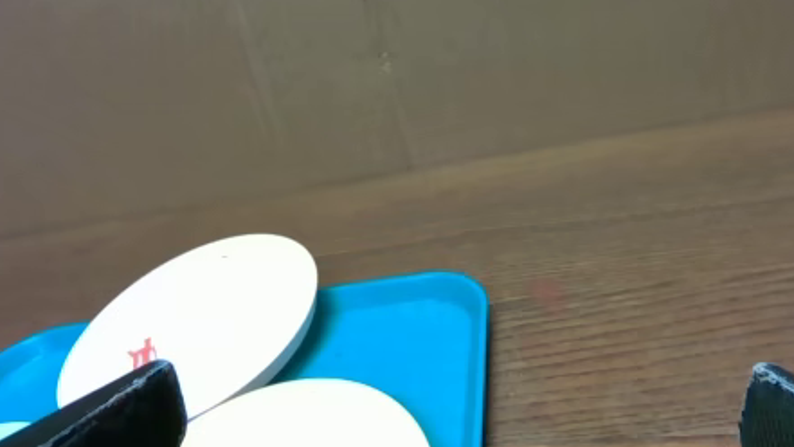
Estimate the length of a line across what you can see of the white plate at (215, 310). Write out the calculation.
Real size ≈ 18.9 cm
Edges: (58, 399), (318, 272)
Size in pixels = sqrt((318 - 58)^2 + (399 - 272)^2) = 289 px
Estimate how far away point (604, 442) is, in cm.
28.9
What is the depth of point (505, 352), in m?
0.363
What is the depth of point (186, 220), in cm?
68.3
